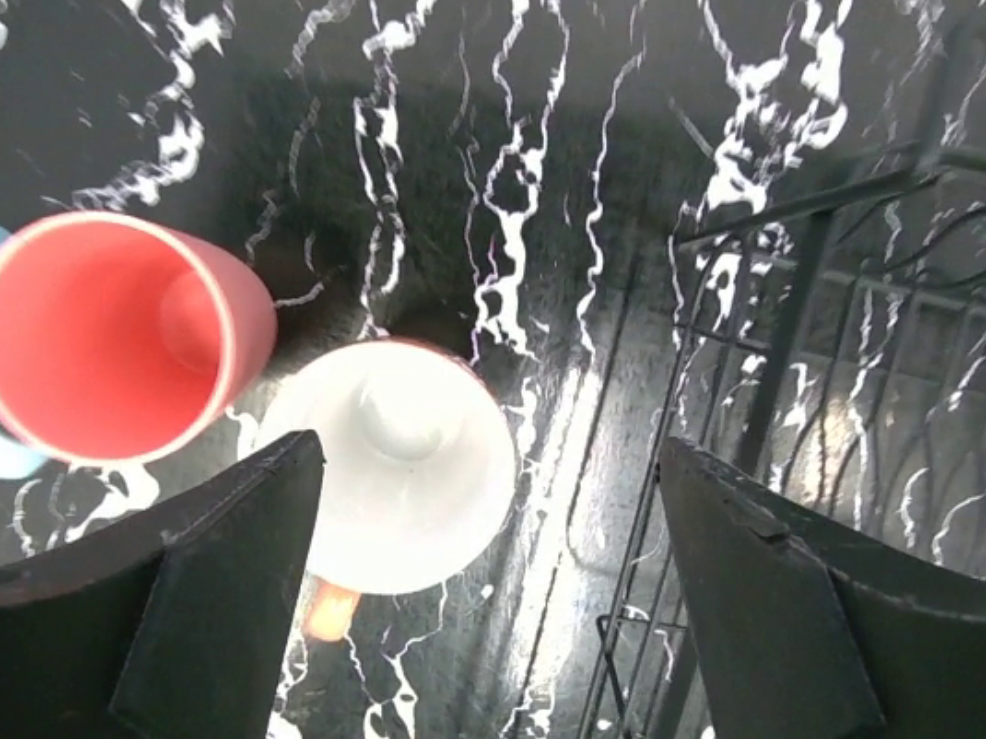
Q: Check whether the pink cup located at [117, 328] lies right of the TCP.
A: No.
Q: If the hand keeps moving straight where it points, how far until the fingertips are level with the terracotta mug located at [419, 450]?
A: About 0.094 meters.
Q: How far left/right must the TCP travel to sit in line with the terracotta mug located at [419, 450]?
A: 0.036 meters left.
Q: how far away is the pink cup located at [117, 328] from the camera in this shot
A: About 0.275 meters.
